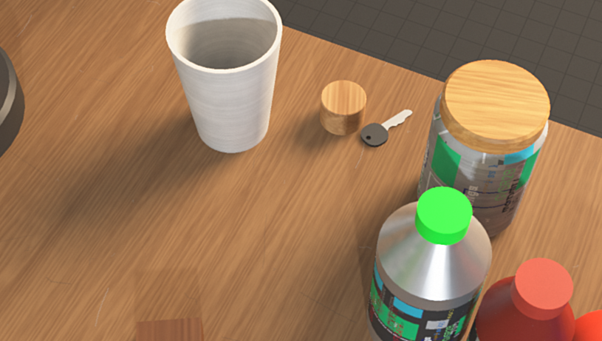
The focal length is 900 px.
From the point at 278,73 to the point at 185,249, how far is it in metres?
0.175

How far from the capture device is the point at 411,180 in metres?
0.671

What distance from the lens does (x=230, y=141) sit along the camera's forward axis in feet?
2.195

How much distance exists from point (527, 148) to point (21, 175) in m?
0.367

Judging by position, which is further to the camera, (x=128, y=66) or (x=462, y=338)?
(x=128, y=66)

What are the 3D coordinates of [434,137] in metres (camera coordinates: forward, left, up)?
(0.582, -0.086, 0.021)

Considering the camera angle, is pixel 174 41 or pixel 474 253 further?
pixel 174 41

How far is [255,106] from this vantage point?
64.0cm

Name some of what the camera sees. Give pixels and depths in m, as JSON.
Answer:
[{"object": "cylinder", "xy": [342, 107], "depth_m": 0.677}, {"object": "jar", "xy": [487, 138], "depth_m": 0.547}, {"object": "bottle", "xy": [527, 308], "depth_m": 0.469}]

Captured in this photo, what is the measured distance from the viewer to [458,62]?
6.033ft

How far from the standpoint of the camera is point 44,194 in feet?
2.171

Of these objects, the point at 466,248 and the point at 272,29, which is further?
the point at 272,29

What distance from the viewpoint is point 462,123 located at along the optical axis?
21.75 inches

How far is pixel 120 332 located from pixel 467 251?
242 millimetres

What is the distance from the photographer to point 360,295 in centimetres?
61.7

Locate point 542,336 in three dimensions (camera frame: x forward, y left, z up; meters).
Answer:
(0.481, -0.129, -0.088)

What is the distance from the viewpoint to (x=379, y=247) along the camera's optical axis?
526 millimetres

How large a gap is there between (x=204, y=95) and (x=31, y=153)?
15.6cm
